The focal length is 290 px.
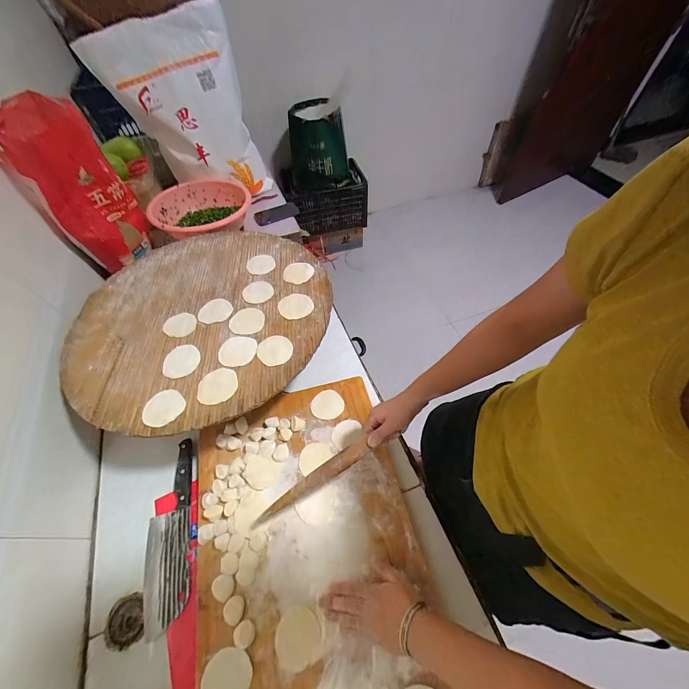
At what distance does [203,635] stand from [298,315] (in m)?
0.548

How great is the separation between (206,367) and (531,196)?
2725 mm

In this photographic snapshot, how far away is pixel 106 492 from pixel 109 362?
0.253 metres

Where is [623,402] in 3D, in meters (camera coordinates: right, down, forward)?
(0.200, 0.042, 0.209)

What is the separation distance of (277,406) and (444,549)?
420 millimetres

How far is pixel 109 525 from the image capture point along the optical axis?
1.809ft

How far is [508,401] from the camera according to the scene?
0.435m

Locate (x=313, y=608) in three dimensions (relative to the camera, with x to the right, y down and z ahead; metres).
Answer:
(-0.048, 0.413, 0.458)

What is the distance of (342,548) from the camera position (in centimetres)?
50.2

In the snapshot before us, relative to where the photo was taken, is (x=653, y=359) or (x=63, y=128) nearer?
(x=653, y=359)

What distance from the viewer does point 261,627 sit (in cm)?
44.8

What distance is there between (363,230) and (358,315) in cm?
58.1

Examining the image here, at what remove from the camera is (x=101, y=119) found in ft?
3.942

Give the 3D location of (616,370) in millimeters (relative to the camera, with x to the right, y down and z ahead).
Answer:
(201, 19, 217)

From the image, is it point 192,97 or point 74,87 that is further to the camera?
point 74,87

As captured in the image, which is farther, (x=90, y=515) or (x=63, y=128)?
(x=63, y=128)

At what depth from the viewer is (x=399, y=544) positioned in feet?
1.653

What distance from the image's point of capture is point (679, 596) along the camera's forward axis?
0.179m

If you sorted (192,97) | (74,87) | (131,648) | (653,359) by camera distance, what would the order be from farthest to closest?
(74,87), (192,97), (131,648), (653,359)

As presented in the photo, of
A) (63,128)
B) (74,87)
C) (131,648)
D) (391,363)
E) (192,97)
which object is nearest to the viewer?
(131,648)

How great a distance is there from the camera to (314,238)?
1.923m

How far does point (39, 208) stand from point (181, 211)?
14.81 inches

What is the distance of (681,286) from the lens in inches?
7.58
